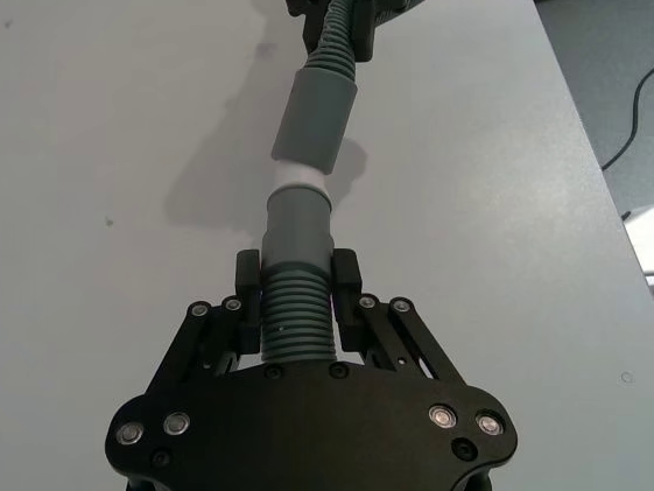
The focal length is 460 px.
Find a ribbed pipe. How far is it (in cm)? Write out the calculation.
Pixel: (297, 318)
Edges: (263, 316), (330, 313)
Span in pixels = √((330 − 263)² + (316 − 313)²) = 67 px
Physical span ≈ 2.3 cm
Distance = focal length × physical span / span in pixels = 460 × 2.3 / 67 = 15.8 cm
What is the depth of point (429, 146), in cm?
31.2
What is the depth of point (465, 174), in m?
0.30
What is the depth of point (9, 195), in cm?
35.7
